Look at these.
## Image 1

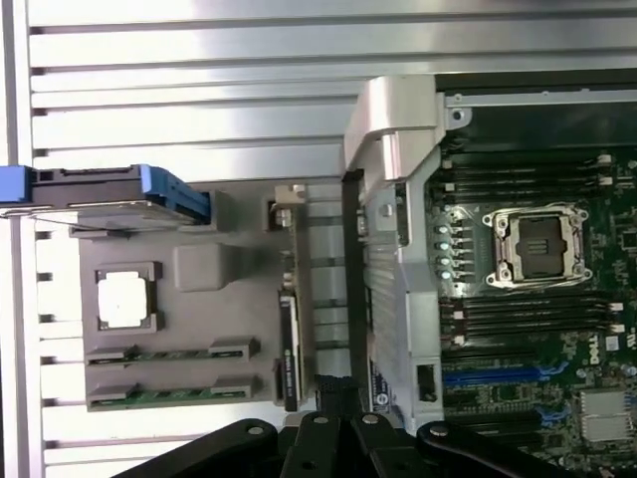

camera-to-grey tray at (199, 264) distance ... 23 cm
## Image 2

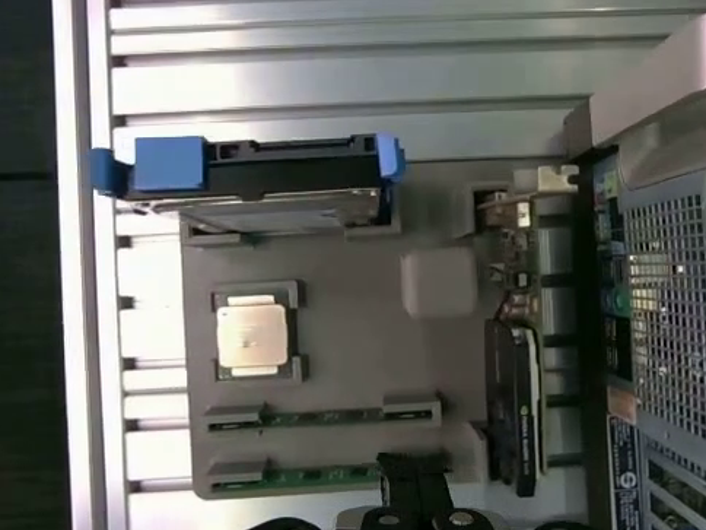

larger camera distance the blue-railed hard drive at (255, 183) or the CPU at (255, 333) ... the CPU
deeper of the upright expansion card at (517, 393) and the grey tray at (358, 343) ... the grey tray
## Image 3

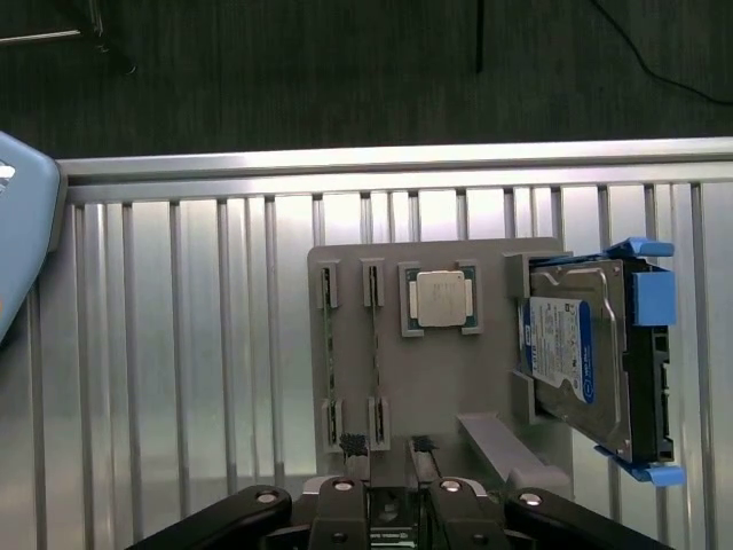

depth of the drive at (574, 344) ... 27 cm
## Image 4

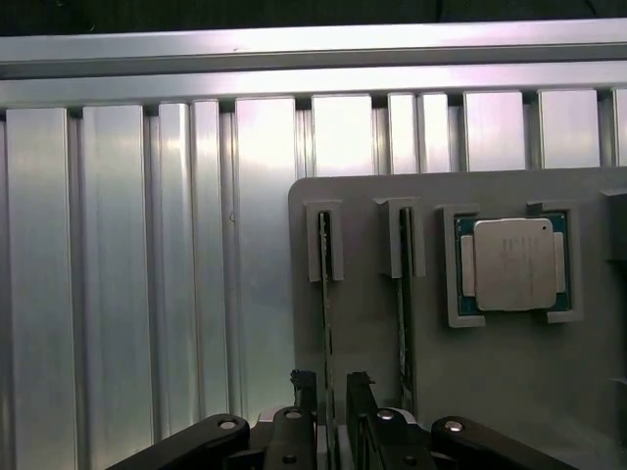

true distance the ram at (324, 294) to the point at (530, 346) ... 11 cm
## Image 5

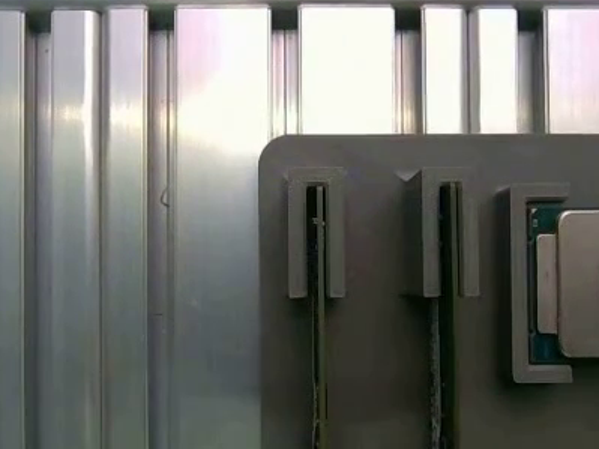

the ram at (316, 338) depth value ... 17 cm
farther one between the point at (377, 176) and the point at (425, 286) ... the point at (377, 176)
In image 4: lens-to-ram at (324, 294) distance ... 17 cm
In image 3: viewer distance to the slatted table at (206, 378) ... 37 cm
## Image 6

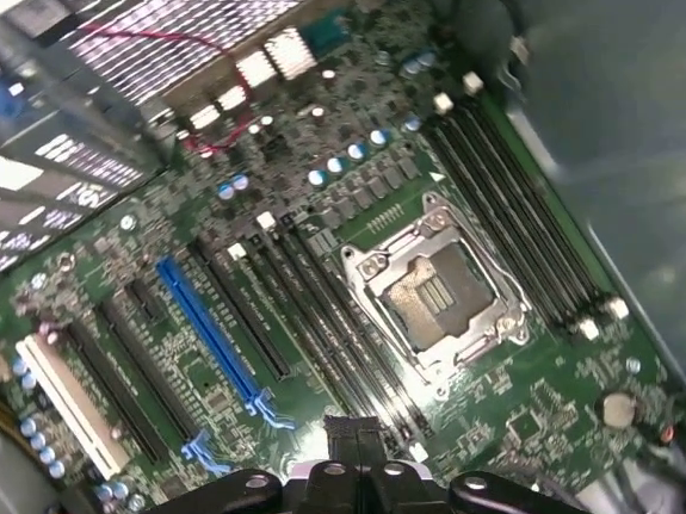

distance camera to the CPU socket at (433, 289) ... 27 cm
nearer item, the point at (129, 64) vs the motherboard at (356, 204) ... the point at (129, 64)
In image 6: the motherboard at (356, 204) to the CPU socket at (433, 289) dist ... 6 cm
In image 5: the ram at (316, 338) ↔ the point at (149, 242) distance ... 6 cm
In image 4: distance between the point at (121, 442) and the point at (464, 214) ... 21 cm
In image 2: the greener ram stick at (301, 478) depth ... 36 cm
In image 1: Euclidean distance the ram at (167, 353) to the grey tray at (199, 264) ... 17 cm
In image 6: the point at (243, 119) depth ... 26 cm
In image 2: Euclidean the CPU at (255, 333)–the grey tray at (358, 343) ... 6 cm
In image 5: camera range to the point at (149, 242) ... 19 cm
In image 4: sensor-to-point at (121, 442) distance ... 20 cm
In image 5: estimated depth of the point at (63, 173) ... 19 cm
